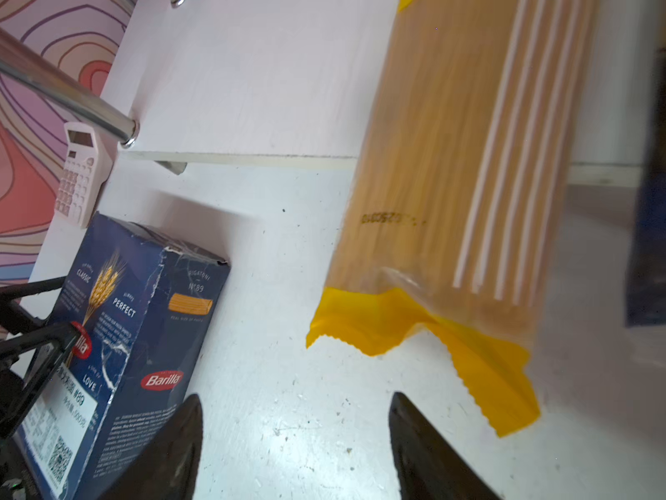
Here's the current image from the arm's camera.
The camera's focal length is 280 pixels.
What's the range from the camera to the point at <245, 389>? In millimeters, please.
218 millimetres
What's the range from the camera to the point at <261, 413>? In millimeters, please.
209 millimetres
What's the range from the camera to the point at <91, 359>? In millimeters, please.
194 millimetres
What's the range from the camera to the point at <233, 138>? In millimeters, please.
201 millimetres
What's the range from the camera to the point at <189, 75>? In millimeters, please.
245 millimetres
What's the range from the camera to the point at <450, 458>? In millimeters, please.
70 millimetres
